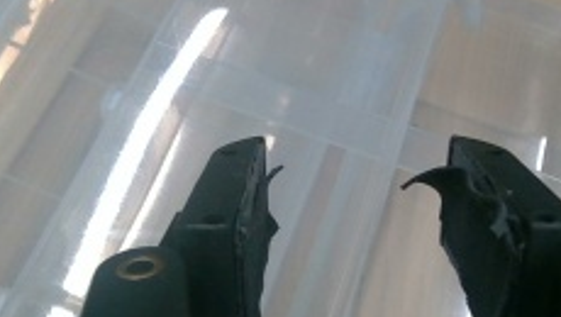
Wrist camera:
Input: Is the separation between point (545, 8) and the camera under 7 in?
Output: no
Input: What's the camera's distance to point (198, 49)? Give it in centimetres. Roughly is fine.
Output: Point (198, 49) sits about 36 cm away.
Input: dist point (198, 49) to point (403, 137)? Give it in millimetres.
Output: It's about 146 mm.
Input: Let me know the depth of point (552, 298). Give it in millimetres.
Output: Looks like 78 mm.
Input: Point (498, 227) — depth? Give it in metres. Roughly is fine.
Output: 0.09 m.
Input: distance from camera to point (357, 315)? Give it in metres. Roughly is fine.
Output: Around 0.29 m.
